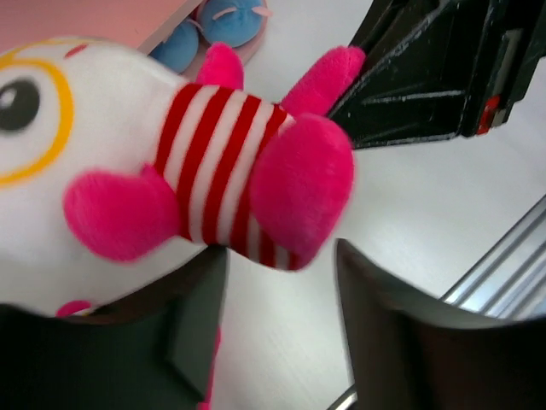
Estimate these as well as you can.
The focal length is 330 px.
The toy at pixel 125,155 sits 7.3 cm from the gripper's fingertips.
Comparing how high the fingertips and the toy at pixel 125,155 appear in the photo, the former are lower.
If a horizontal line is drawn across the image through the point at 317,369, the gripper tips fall above it.
